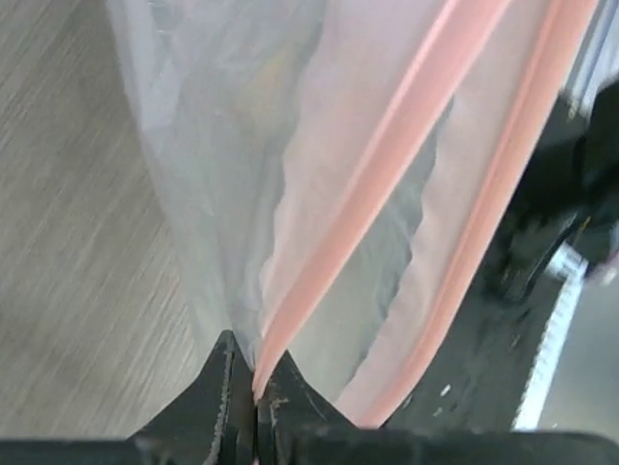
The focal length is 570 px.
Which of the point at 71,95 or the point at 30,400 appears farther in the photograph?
the point at 71,95

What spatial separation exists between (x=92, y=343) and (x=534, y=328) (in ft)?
1.152

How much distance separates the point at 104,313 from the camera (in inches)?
13.20

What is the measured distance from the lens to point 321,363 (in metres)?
0.278

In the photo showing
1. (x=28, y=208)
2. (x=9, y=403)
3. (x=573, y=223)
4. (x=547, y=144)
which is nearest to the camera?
(x=9, y=403)

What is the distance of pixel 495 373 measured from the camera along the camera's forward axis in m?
0.452

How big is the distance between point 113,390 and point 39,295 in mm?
72

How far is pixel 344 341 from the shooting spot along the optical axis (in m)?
0.280

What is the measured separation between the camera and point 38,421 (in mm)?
308

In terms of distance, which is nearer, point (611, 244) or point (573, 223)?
point (573, 223)

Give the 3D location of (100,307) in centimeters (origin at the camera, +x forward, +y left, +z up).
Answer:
(33.5, 12.8, -4.6)

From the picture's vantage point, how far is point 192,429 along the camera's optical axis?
81 mm

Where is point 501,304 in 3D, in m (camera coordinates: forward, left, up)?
(0.467, -0.155, -0.059)

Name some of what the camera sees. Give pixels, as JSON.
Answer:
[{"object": "zipper", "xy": [422, 115]}]

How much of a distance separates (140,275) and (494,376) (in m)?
0.286

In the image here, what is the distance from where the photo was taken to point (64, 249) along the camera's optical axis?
13.07 inches

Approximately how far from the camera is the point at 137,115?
0.367 metres

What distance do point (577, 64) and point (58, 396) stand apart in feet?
1.740
